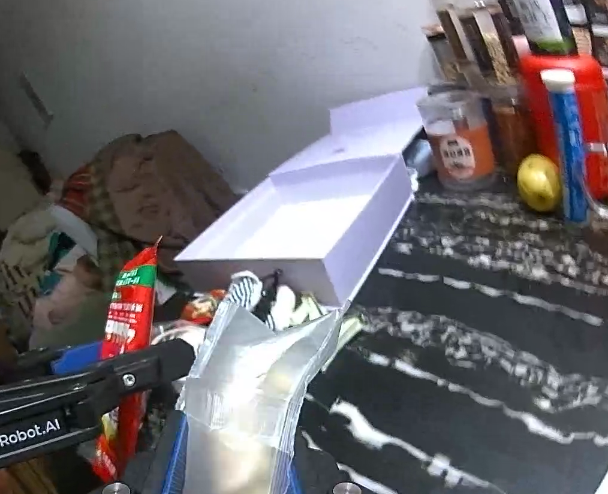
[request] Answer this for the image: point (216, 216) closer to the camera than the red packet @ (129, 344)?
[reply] No
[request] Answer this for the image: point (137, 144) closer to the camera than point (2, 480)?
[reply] No
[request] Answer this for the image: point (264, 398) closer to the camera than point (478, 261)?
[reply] Yes
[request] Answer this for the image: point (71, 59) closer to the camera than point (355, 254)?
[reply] No
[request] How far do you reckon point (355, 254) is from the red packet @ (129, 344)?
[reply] 232 mm
